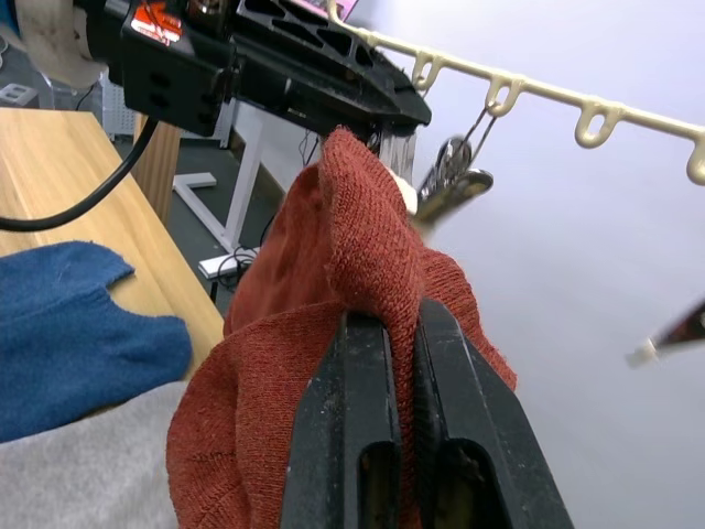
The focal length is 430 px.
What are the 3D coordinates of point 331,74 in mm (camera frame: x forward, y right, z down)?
(141, -7, -61)

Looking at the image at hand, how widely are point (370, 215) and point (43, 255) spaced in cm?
34.2

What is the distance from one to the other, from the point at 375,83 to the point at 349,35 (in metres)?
0.02

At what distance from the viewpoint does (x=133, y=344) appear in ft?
1.05

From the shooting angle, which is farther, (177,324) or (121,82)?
(177,324)

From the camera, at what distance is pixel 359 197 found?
3.49 inches

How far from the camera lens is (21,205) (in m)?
0.39

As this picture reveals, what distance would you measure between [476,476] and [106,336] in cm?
33.1

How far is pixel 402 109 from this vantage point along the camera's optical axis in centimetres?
15.1

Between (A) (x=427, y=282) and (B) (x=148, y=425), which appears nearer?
(A) (x=427, y=282)

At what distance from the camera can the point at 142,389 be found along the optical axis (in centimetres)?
29.9

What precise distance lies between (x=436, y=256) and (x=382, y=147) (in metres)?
0.06

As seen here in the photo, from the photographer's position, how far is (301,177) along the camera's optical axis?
0.459 ft

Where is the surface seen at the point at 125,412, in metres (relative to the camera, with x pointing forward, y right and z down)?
(0.279, -0.149, 0.098)

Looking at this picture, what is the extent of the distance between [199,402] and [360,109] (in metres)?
0.10

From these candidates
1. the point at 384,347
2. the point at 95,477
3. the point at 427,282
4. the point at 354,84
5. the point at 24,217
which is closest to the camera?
the point at 384,347

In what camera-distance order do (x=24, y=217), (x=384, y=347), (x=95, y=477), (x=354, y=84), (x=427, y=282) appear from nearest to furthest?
(x=384, y=347)
(x=427, y=282)
(x=354, y=84)
(x=95, y=477)
(x=24, y=217)

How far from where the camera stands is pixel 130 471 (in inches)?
10.26

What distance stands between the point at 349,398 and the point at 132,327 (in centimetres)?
31.5

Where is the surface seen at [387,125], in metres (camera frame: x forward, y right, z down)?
(0.149, 0.012, -0.047)

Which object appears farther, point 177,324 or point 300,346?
point 177,324

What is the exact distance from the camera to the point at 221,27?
129mm

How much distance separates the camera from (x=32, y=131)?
47.1 centimetres
